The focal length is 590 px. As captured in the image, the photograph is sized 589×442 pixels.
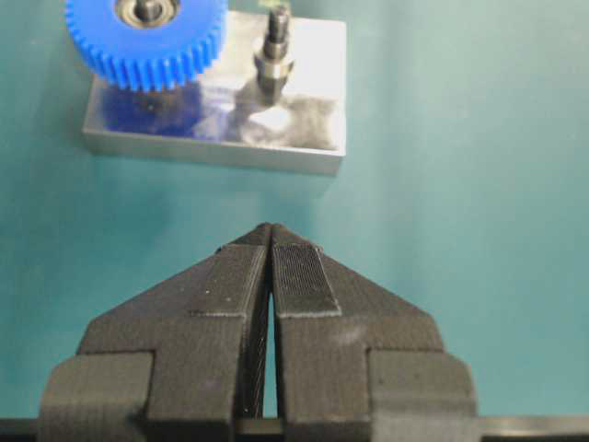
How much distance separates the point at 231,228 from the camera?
332 millimetres

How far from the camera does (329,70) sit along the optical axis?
0.359 metres

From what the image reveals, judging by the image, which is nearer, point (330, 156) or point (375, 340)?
point (375, 340)

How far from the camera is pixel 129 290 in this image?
0.313 m

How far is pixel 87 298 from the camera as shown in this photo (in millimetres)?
309

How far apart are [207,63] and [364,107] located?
0.123 metres

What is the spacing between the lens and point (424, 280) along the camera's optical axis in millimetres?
329

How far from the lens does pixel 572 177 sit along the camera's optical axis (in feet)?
1.202

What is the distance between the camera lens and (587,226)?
1.156 feet

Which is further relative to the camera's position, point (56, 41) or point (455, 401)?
point (56, 41)

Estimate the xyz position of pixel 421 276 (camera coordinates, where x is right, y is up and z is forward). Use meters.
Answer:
(0.077, -0.033, 0.329)

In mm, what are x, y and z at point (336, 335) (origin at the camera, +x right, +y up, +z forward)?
(7, -16, 81)

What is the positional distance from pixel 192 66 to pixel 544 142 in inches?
9.12

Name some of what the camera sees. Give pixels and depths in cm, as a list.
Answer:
- plate (220, 139): 33.1 cm

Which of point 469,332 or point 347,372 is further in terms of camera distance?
point 469,332

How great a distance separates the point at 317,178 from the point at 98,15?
150mm

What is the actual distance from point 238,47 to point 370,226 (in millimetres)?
136

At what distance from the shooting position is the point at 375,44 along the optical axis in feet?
1.307
